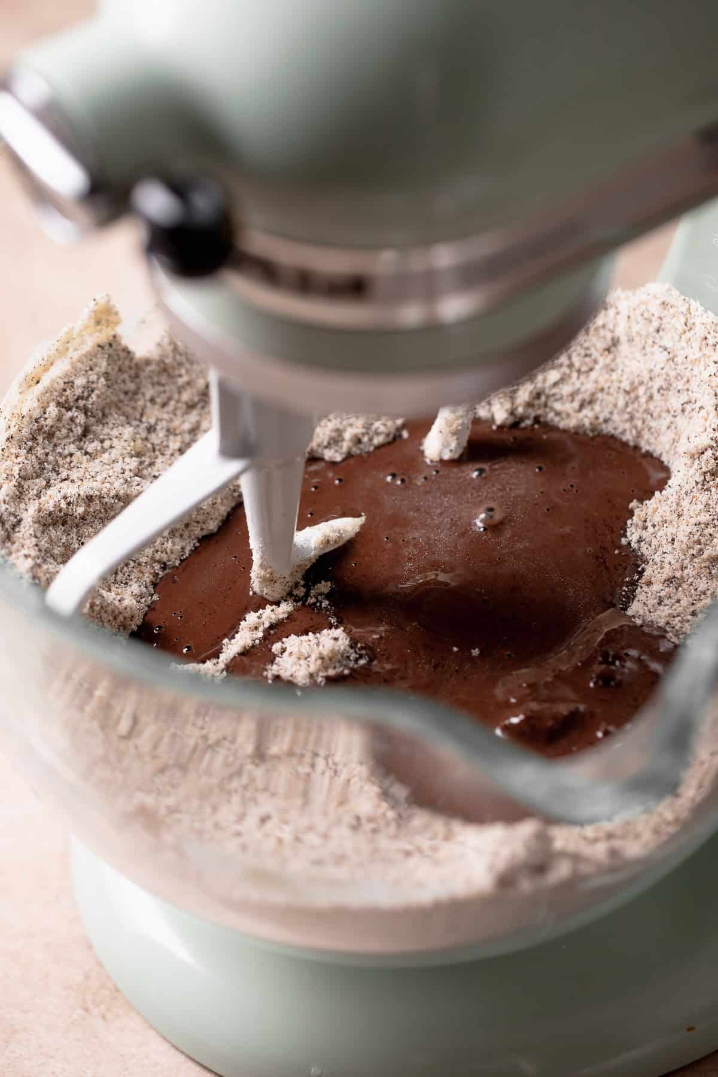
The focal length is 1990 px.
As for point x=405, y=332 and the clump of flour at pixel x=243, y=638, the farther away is the clump of flour at pixel x=243, y=638.
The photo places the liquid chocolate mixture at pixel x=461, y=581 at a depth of seventy-two centimetres.
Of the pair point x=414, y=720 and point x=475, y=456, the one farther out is point x=475, y=456.
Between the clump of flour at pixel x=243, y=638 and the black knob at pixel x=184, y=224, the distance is twenty-five centimetres.
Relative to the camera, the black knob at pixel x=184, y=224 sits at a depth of forty-seven centimetres.
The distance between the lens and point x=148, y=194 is forty-eight centimetres.
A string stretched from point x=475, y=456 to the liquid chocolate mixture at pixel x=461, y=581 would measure seven centimetres.
